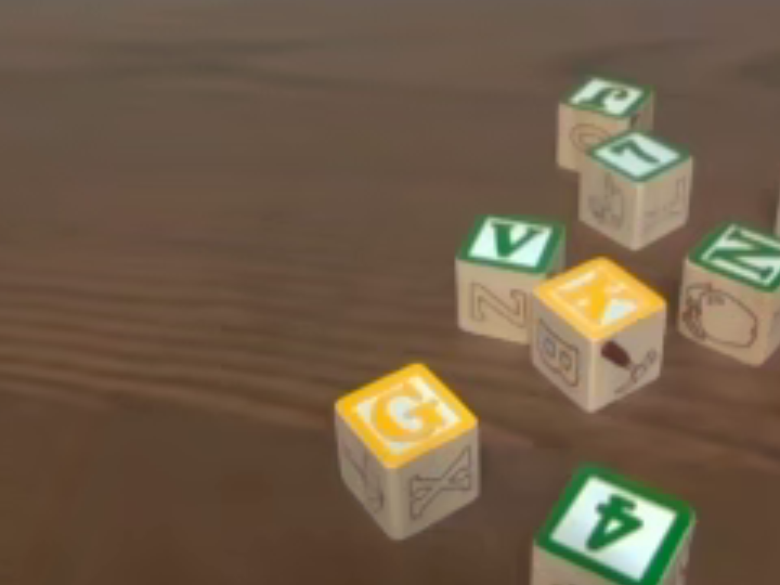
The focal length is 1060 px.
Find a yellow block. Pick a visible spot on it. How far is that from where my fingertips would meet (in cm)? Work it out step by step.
Where the fingertips would meet: at (321, 551), depth ≈ 9.5 cm
Yellow block: at (404, 443), depth ≈ 28.1 cm
Forward = object depth - fingertip depth = 28.1 - 9.5 = 18.6 cm
Right of the fingertips ≈ 2.0 cm
Down from the fingertips ≈ 3.7 cm
Straight-line distance = √(forward² + right² + down²) = √(18.6² + 2.0² + 3.7²) = 19.1 cm
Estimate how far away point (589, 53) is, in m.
0.528
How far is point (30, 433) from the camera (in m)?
0.337
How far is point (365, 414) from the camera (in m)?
0.291
